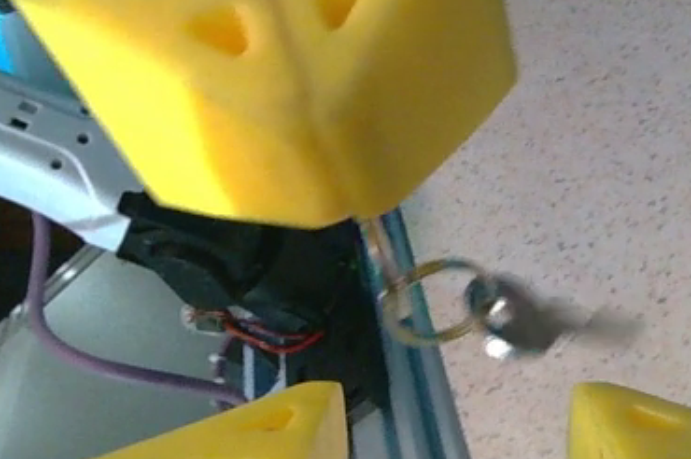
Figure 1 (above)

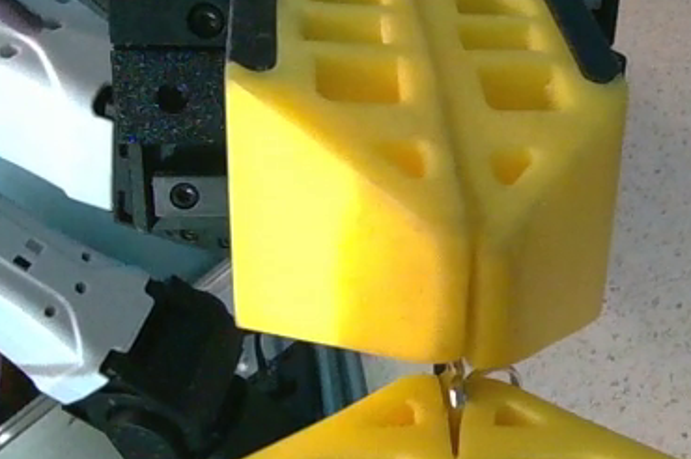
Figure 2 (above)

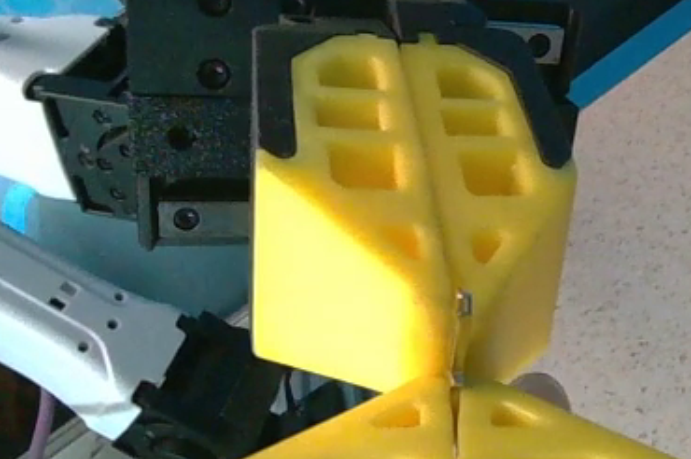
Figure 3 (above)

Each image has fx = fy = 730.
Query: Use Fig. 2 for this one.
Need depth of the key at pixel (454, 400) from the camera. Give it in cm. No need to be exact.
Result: 8 centimeters.
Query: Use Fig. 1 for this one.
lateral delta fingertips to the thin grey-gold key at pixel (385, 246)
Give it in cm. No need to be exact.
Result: Left: 4 centimeters.
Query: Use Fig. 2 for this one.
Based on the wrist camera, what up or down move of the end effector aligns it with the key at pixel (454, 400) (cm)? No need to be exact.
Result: Up: 1 centimeter.
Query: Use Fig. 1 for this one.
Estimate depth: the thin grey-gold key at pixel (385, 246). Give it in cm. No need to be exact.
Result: 46 centimeters.
